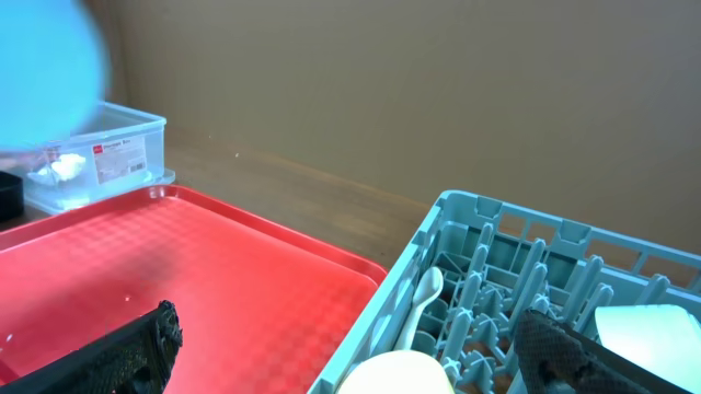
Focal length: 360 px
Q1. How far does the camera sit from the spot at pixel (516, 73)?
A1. 20.1 inches

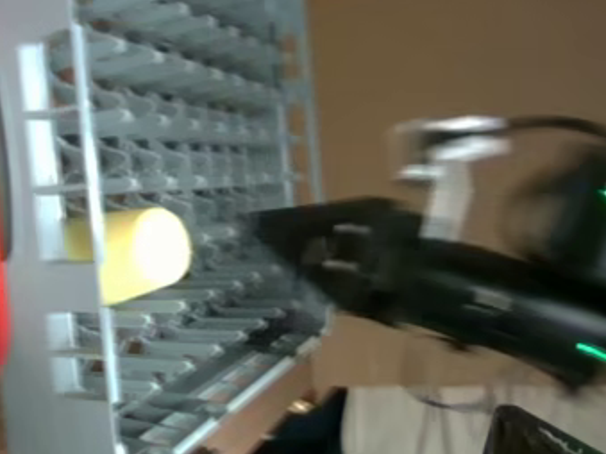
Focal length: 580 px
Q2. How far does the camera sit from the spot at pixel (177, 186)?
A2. 22.9 inches

